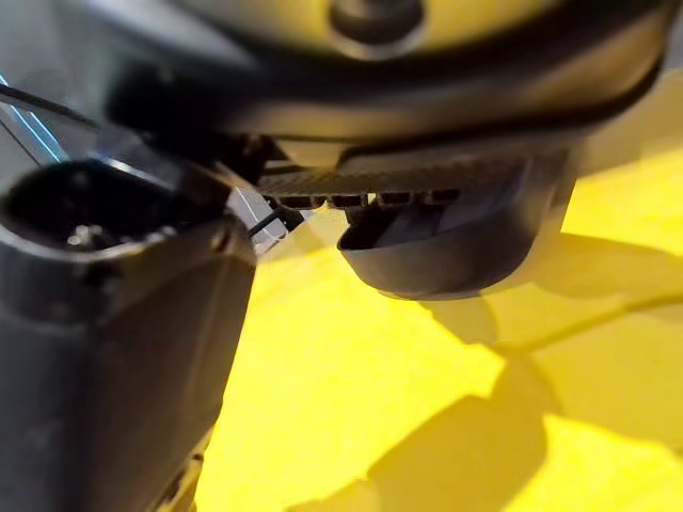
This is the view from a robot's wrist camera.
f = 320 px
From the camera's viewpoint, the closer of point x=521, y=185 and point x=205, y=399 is point x=205, y=399.
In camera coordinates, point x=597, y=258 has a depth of 13.6 cm.
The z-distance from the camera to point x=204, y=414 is 6.6 cm.
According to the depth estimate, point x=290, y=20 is 4.3 cm from the camera.
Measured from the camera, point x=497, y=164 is 6.7 cm away.
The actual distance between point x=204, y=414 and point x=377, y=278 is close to 10.5 cm.
